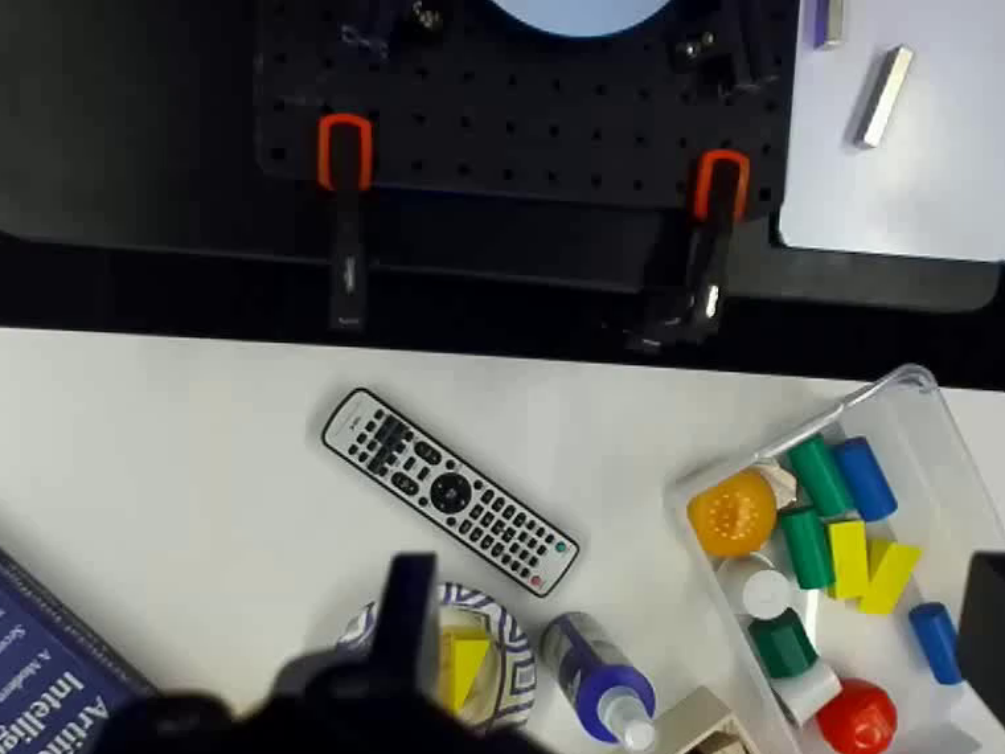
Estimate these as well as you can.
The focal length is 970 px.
- If a cover slid in from the right edge of the image, would the yellow block located at (891,553) be hidden after or before the remote?
- Before.
- Does nudging the yellow block located at (891,553) on its right side, as the camera sees it, move it farther or closer, relative to the remote?
- Closer.
